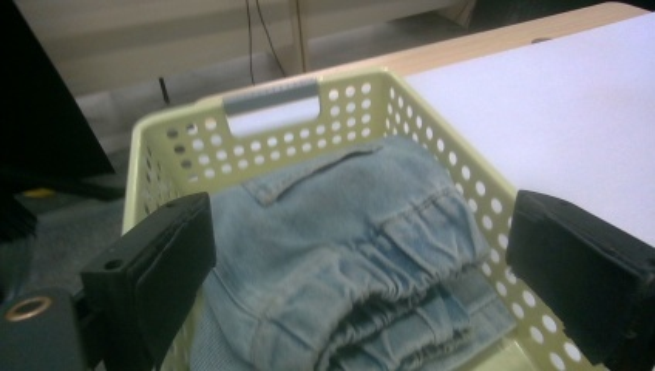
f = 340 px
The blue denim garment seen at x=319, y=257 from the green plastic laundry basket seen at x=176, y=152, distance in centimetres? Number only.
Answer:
15.8
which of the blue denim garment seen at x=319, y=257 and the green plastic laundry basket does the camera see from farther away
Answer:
green plastic laundry basket
